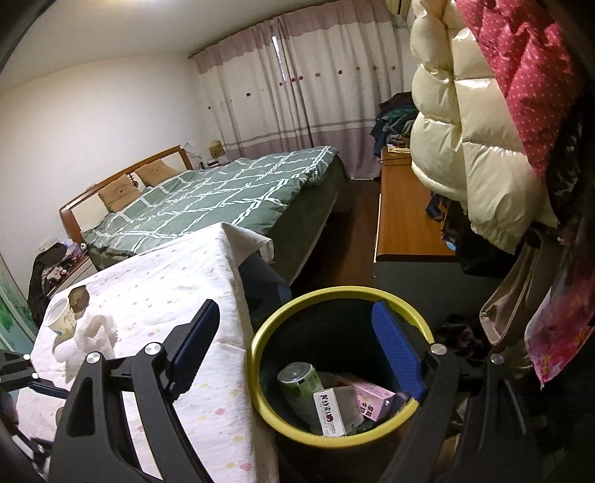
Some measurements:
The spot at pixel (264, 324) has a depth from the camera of 31 centimeters.
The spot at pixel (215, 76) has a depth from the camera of 262 centimeters.
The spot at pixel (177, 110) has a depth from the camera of 263 centimeters.
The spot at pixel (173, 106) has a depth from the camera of 253 centimeters.
